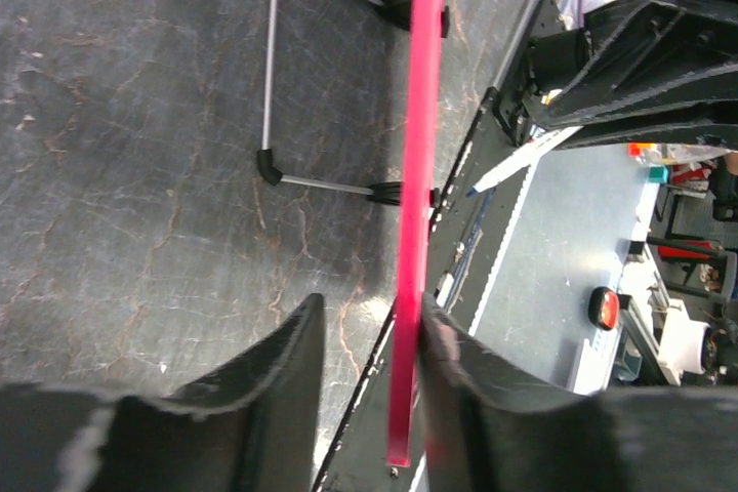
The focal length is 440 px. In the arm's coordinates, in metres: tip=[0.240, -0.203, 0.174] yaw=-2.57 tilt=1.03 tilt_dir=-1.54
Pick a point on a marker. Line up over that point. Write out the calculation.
Marker: pixel (540, 146)
Going straight down, the gripper lands at: (193, 267)
Error right in the image ≈ 0.135 m
Error up in the image ≈ 0.069 m
Image right, in the arm's axes = (cos(yaw), sin(yaw)) = (cos(-2.57), sin(-2.57)) = (-0.841, -0.541)
Image up, in the arm's axes = (-sin(yaw), cos(yaw)) = (0.541, -0.841)
Move = error right × image right + error up × image up = 0.135 × (-0.841, -0.541) + 0.069 × (0.541, -0.841) = (-0.076, -0.131) m
Goal = tip + move = (0.240, -0.203) + (-0.076, -0.131) = (0.164, -0.334) m
Length of the move = √((-0.076)² + (-0.131)²) = 0.151 m
Lined up already (within 0.02 m)? 0.151 ≥ 0.02, so no
